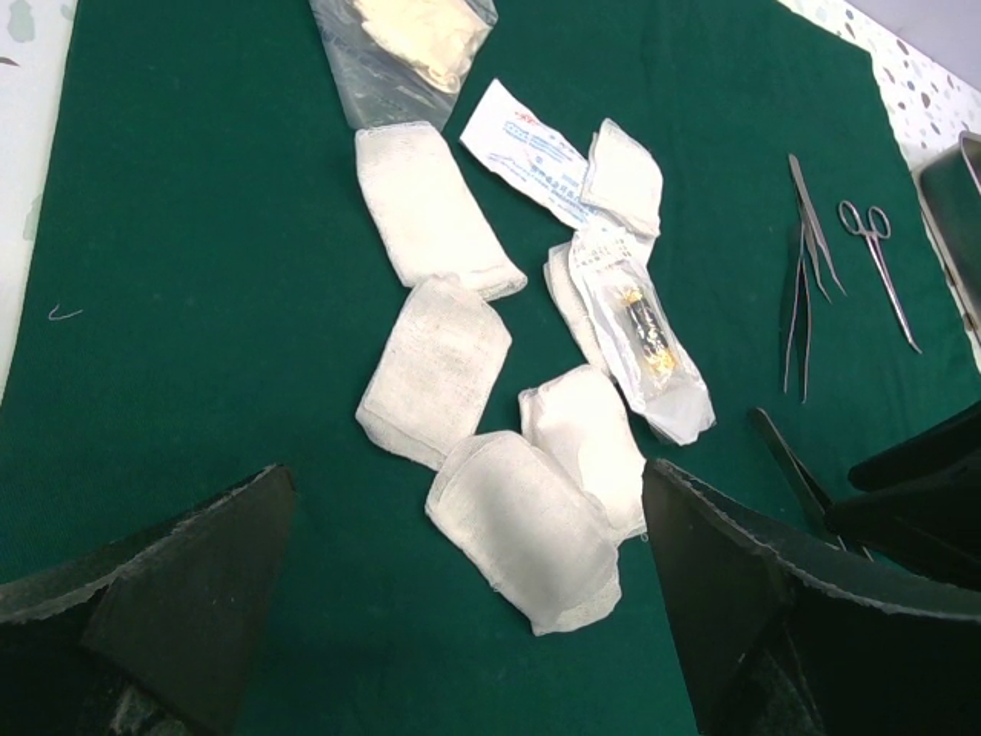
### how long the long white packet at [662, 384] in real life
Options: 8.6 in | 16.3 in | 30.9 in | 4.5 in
4.5 in

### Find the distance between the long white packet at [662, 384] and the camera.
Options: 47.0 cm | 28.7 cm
28.7 cm

